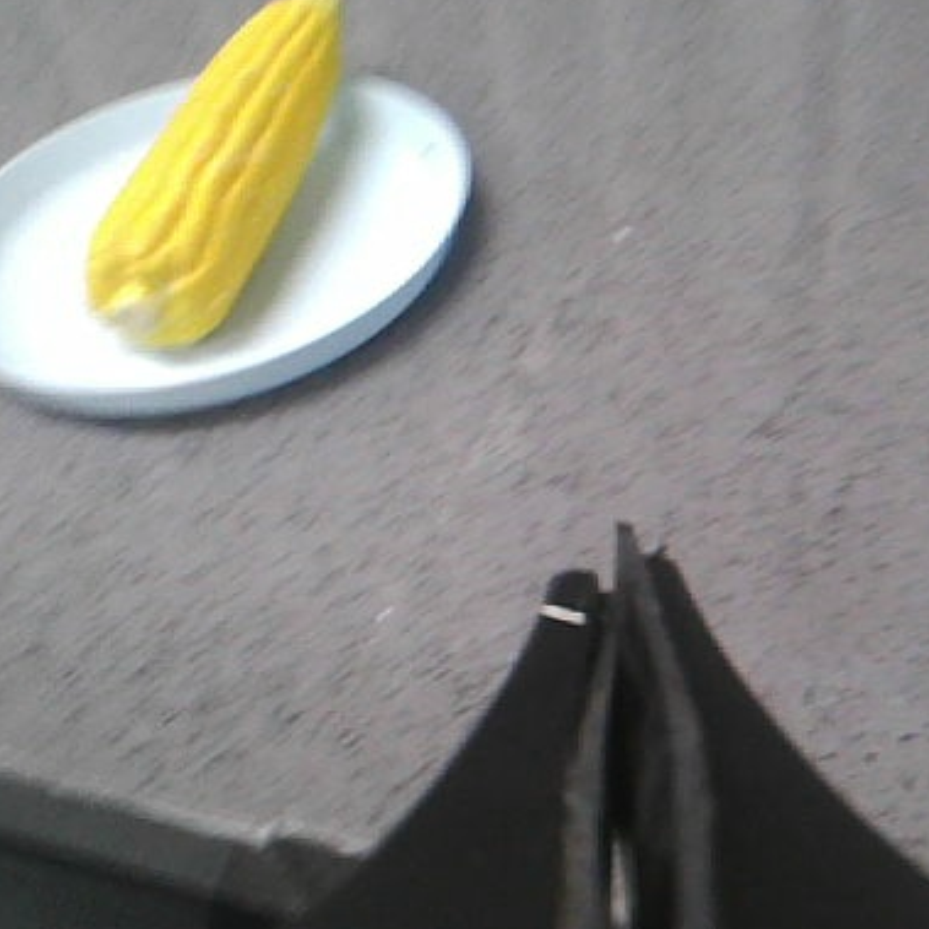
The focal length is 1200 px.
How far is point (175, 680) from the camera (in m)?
0.31
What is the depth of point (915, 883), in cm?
6.6
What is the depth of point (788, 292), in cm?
40.3
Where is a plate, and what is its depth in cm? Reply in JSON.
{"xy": [364, 241], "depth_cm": 43.8}
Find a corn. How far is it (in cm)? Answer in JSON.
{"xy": [182, 236], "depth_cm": 37.5}
